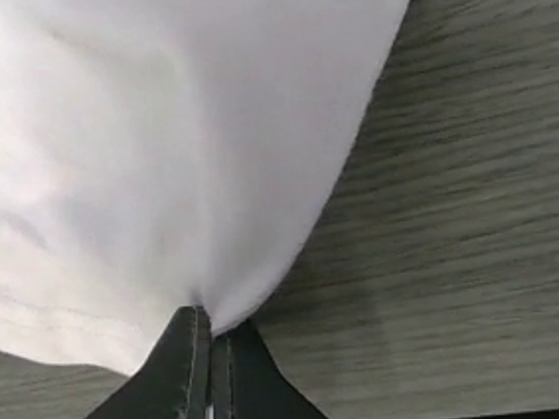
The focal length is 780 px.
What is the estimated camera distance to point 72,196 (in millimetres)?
165

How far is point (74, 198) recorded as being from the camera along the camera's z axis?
0.165 meters

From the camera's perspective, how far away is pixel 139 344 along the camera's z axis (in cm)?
17.7

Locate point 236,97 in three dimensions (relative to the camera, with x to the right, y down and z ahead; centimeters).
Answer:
(-0.8, -2.1, 14.6)

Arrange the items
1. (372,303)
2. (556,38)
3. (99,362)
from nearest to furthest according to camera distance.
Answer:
(556,38) → (372,303) → (99,362)

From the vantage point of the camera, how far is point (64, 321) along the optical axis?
0.182 metres

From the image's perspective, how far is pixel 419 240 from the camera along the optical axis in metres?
0.152

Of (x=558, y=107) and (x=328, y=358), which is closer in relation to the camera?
(x=558, y=107)

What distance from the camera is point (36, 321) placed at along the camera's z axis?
7.28 inches

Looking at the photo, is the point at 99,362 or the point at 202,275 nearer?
the point at 202,275

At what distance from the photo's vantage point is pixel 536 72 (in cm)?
13.3

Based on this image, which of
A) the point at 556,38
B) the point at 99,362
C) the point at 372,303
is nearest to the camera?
the point at 556,38

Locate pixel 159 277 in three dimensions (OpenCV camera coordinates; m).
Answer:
(-0.026, 0.015, 0.167)

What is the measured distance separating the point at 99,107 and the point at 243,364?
6.8cm

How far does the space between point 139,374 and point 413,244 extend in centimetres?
6.5

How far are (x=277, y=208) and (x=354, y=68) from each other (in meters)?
0.032

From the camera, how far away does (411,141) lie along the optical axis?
0.144 m

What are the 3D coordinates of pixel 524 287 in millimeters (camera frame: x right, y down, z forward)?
(46, 15, 149)

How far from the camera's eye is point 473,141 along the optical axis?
0.141 meters

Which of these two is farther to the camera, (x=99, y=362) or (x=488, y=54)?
(x=99, y=362)

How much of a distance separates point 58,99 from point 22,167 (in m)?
0.019

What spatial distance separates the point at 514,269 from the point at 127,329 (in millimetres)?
86
